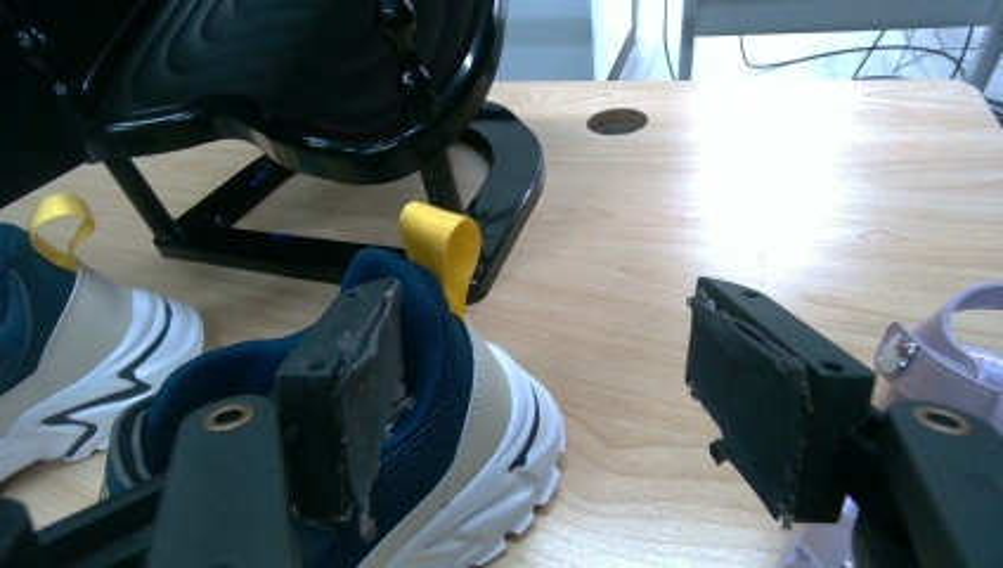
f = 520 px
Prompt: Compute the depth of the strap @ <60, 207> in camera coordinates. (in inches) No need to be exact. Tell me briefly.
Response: Somewhere near 9 in.

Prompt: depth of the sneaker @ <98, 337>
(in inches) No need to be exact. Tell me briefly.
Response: The camera is 9 in from the sneaker @ <98, 337>.

